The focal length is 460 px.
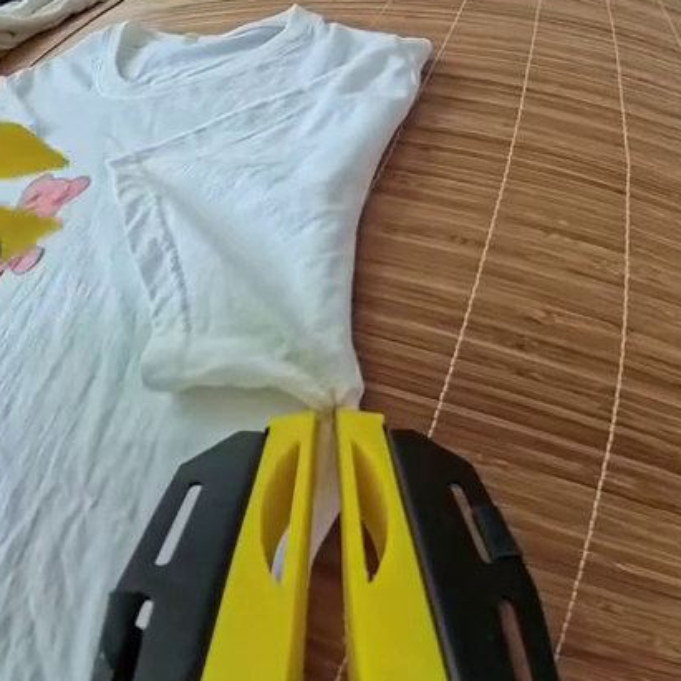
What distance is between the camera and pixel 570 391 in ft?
0.562

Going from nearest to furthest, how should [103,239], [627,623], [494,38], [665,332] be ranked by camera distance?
[627,623], [665,332], [103,239], [494,38]

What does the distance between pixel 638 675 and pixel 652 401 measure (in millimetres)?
106

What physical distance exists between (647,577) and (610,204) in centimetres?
18.5

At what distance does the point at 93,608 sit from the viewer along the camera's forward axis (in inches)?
5.63

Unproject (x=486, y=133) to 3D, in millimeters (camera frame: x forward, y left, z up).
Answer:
(262, -86, 127)

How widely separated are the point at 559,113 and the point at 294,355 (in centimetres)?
23.7

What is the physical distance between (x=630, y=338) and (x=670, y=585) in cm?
10.3

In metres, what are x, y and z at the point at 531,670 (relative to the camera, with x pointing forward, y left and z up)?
(0.054, -0.030, -0.048)

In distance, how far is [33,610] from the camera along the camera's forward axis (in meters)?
0.144

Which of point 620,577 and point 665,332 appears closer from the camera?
point 620,577

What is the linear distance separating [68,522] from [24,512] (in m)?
0.029

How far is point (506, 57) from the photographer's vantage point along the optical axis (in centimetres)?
31.1

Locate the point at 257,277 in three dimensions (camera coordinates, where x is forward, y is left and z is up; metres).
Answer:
(0.216, 0.038, 0.030)

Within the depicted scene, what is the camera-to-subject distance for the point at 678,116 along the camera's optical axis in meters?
0.263

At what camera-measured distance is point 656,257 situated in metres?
0.201

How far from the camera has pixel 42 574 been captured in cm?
15.3

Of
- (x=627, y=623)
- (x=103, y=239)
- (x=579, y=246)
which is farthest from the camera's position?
(x=103, y=239)

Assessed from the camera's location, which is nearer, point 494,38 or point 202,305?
point 202,305

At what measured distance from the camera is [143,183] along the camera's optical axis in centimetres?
27.7

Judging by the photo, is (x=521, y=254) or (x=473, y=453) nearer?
(x=473, y=453)

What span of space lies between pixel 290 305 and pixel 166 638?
15.6 centimetres

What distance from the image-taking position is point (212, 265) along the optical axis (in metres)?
0.226
